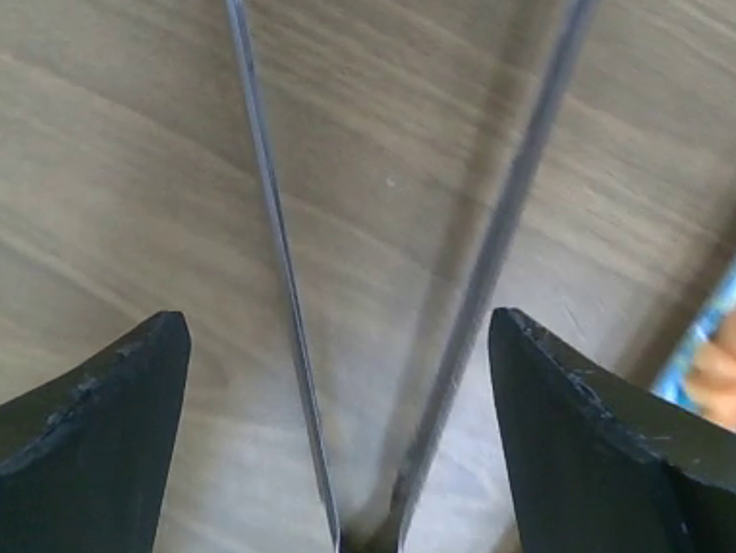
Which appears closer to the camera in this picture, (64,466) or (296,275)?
(64,466)

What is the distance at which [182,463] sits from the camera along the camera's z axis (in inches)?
9.82

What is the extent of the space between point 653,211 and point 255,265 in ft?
0.416

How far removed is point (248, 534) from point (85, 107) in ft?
0.489

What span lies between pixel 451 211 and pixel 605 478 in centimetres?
15.4

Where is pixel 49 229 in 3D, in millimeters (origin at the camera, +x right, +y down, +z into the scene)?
(-98, -15, 228)

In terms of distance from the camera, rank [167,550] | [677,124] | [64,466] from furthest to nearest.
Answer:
1. [167,550]
2. [677,124]
3. [64,466]

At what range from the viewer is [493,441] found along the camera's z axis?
256mm

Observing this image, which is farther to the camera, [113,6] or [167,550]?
[167,550]

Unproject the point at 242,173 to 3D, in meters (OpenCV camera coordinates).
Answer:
(-0.038, -0.032, 0.228)

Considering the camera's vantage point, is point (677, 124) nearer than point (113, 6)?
No

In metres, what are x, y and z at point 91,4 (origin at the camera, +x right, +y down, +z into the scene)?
(-0.081, -0.079, 0.214)

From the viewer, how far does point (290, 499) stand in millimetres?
255

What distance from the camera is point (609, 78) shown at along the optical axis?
0.230 meters

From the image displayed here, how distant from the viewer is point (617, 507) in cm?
8.5

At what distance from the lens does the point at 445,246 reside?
9.39 inches

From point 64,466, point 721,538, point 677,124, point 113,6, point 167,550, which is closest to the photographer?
point 721,538

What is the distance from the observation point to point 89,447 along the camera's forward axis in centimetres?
9.4

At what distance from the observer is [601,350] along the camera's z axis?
0.823 feet

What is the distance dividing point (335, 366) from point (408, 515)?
59 millimetres

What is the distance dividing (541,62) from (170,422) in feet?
0.511

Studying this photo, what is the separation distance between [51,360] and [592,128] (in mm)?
185

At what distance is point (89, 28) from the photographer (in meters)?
0.215
